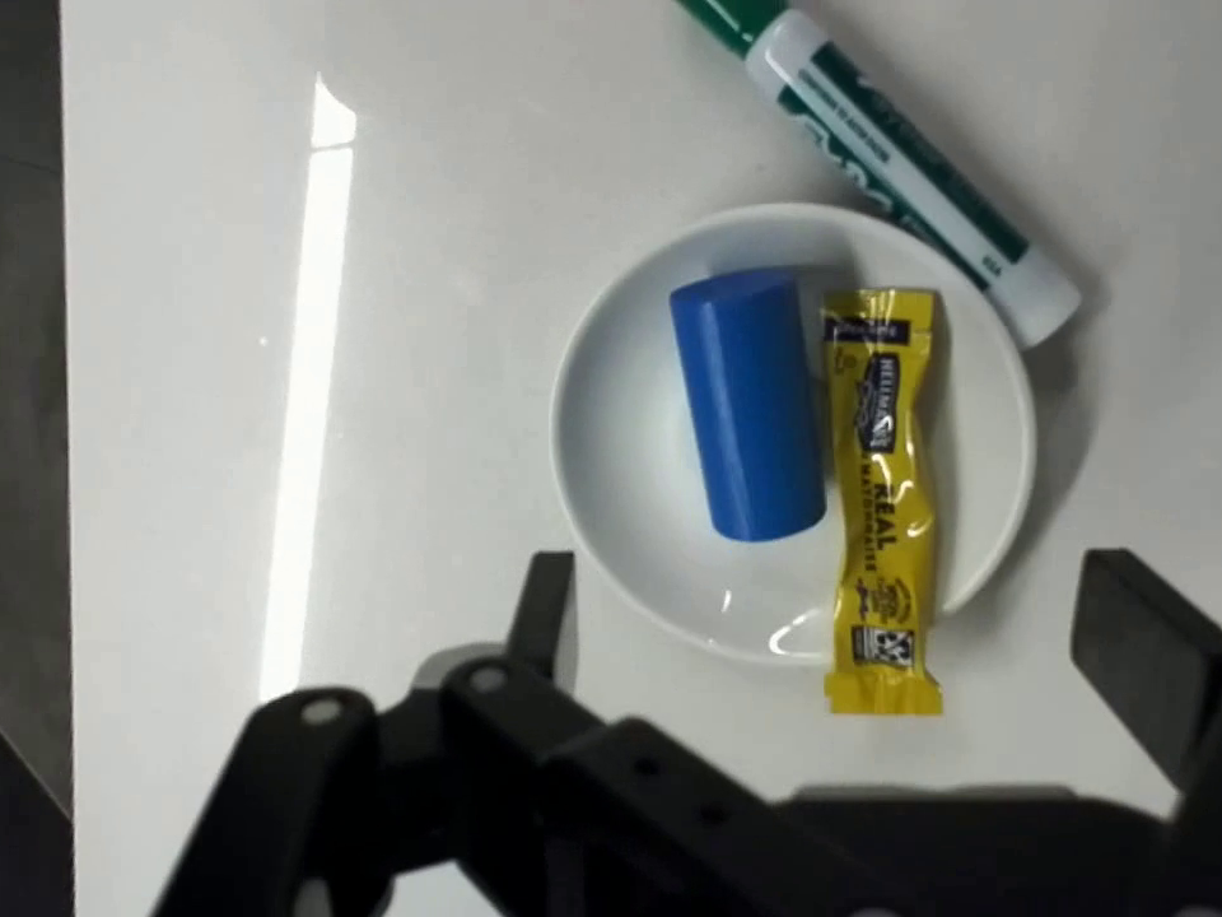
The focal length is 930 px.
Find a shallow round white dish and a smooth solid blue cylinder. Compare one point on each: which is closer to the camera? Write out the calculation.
Shallow round white dish: pixel (732, 594), depth ≈ 26.5 cm
Smooth solid blue cylinder: pixel (737, 322), depth ≈ 21.0 cm
Compare the depths: 21.0 < 26.5
Answer: smooth solid blue cylinder
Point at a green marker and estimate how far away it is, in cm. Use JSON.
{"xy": [800, 68], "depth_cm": 20.2}
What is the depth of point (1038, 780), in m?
0.280
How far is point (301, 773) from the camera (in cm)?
9.5
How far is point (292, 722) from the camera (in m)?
0.103
